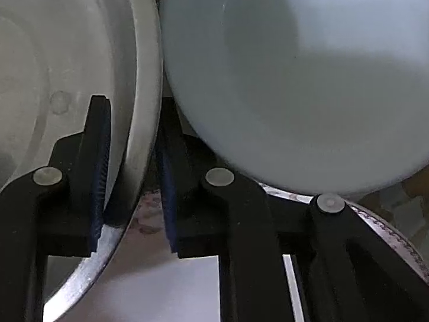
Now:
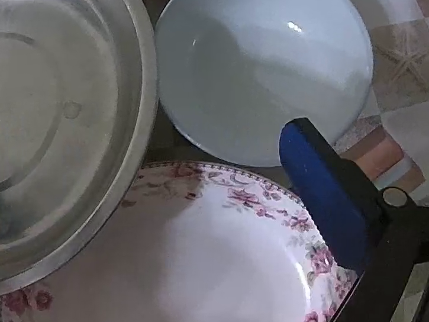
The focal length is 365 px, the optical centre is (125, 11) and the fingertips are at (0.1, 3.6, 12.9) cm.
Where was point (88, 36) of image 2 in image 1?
[75, 1]
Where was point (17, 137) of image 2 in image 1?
out of view
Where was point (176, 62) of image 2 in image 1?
[200, 33]
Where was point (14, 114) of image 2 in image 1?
out of view
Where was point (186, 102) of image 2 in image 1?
[219, 98]
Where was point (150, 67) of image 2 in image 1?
[147, 37]
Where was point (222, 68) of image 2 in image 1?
[268, 38]
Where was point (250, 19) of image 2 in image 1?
out of view
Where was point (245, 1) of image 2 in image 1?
out of view
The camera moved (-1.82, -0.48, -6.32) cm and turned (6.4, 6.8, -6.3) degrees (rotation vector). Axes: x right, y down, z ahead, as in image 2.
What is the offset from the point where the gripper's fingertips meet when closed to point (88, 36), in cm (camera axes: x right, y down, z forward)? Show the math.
In image 1: (75, 1)
Lens distortion: small
Corrected for the turn = (75, 1) rotated by (-6.4, -6.8, 6.3) degrees = (29, 34)
Parallax in x = 29 - 88 = -59 px
Pixels from centre = 29 - 125 = -96 px
Depth = (focal length · move right - pixels from centre · move ahead) / parallax = (365 · (-1.82) - (-96) · (-6.32)) / (-59) = (-664.3 - 606.72) / (-59) = -1271.02 / (-59) = 21.5 cm
Right of the camera = (x - centre x) · depth / focal length = (88 - 125) · 21.5 / 365 = -2.2 cm
Down from the camera = (y - centre y) · depth / focal length = (36 - 11) · 21.5 / 365 = 1.5 cm
Offset = (right, down, depth) - fingertips = (-2.2, 1.5, 21.5) - (0.1, 3.6, 12.9) = (-2.3, -2.1, 8.6) cm
Between the fingers? no
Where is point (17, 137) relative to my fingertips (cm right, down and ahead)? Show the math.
In image 1: out of view, so can't triangulate
Estimated depth ≈ 19.7 cm
Right of the camera ≈ -6.3 cm
Down from the camera ≈ 7.3 cm
Offset = (right, down, depth) - fingertips = (-6.3, 7.3, 19.7) - (0.1, 3.6, 12.9) = (-6.4, 3.7, 6.8) cm
Between the fingers? no
